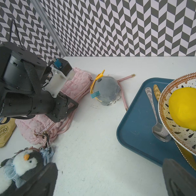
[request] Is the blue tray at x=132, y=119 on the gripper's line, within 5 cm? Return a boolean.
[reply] False
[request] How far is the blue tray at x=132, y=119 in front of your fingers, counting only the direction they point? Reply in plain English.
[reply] 17 cm along the approach axis.
